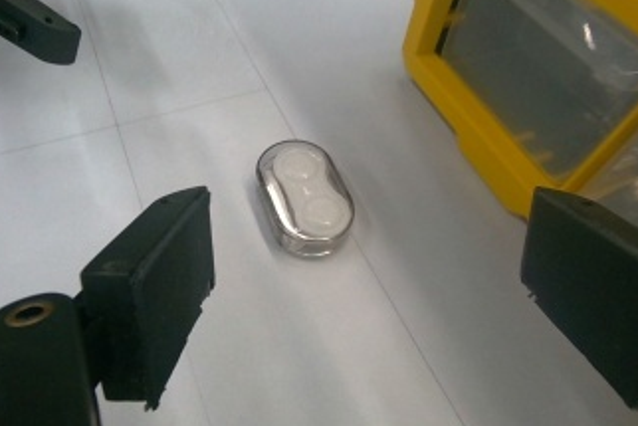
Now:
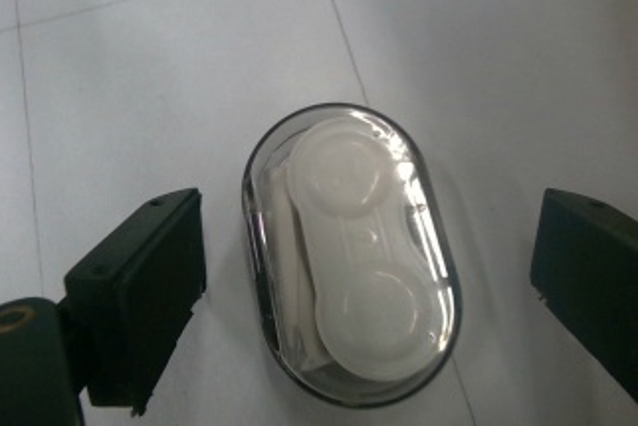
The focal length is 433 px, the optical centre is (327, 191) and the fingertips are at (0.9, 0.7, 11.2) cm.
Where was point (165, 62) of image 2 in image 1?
[200, 137]
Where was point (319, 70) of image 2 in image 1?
[277, 135]
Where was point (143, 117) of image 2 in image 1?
[192, 161]
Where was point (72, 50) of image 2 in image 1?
[149, 134]
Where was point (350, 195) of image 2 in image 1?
[302, 174]
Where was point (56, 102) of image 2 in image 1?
[144, 157]
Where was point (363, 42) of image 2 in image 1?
[296, 124]
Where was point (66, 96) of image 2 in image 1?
[149, 155]
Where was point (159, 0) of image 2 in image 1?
[192, 111]
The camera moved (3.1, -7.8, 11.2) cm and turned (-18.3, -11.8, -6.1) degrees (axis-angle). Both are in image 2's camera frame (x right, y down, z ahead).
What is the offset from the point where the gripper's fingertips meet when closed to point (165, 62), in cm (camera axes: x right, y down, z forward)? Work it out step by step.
Same point in image 1: (200, 137)
Lens distortion: small
Corrected for the turn = (200, 137) rotated by (18.3, 11.8, 6.1) degrees = (300, -19)
Parallax in x = 300 - 165 = 135 px
Pixels from centre = 300 - 327 = -27 px
Depth = (focal length · move right - pixels from centre · move ahead) / parallax = (433 · 3.1 - (-27) · 11.2) / 135 = (1342.3 - (-302.4)) / 135 = 1644.7 / 135 = 12.2 cm
Right of the camera = (x - centre x) · depth / focal length = (165 - 327) · 12.2 / 433 = -4.6 cm
Down from the camera = (y - centre y) · depth / focal length = (62 - 191) · 12.2 / 433 = -3.6 cm
From the fingertips = (right, down, depth) - fingertips = (-4.6, -3.6, 12.2) - (0.9, 0.7, 11.2) = (-5.5, -4.3, 1.0) cm
Between the fingers? no
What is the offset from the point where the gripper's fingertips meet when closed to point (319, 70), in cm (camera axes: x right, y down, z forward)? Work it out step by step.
Same point in image 1: (277, 135)
Lens distortion: small
Corrected for the turn = (277, 135) rotated by (18.3, 11.8, 6.1) degrees = (381, -18)
Parallax in y = -18 - 70 = -88 px
Pixels from centre = -18 - 191 = -209 px
Depth = (focal length · move down - pixels from centre · move ahead) / parallax = (433 · (-7.8) - (-209) · 11.2) / (-88) = (-3377.4 - (-2340.8)) / (-88) = -1036.6 / (-88) = 11.8 cm
Right of the camera = (x - centre x) · depth / focal length = (319 - 327) · 11.8 / 433 = -0.2 cm
Down from the camera = (y - centre y) · depth / focal length = (70 - 191) · 11.8 / 433 = -3.3 cm
From the fingertips = (right, down, depth) - fingertips = (-0.2, -3.3, 11.8) - (0.9, 0.7, 11.2) = (-1.1, -4.0, 0.6) cm
Between the fingers? no
